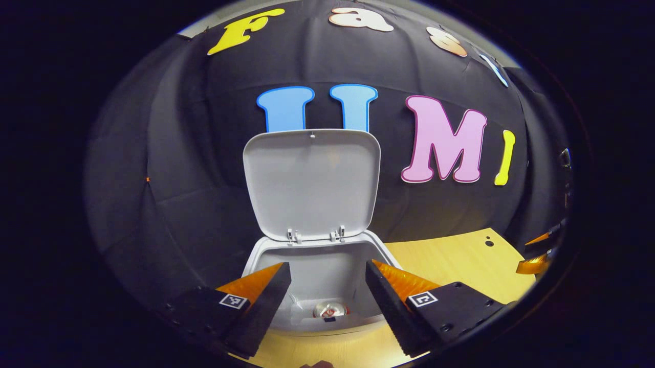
Is the point at <396, 138> in front of the white desktop bin at pixel <322, 271>, as seen from the camera? True or false?
Answer: False
how far away is the point at <369, 125> from the camera in this shot
In mm, please. No need to be exact. Leave out the unit.
Answer: 405
I need to know which of the point at <324, 273> and the point at <314, 140> is farther from the camera.
Answer: point at <324, 273>
Work out how far the point at <426, 250> is from the white desktop bin at pixel <322, 271>. In mm, please. No need to be exact. Leave out the unit.
Answer: 486
Say the depth of the point at <319, 86>. In mm, please. No need to be exact. Leave out the unit.
Answer: 362
Where along the depth axis is the point at <426, 250>, counting from the camera (mm)? No need to be exact. Leave out the unit.
Answer: 549
How far is the point at <436, 171> from me, looking through this camera (mm)? No need to be exact. Leave out the unit.
Answer: 449
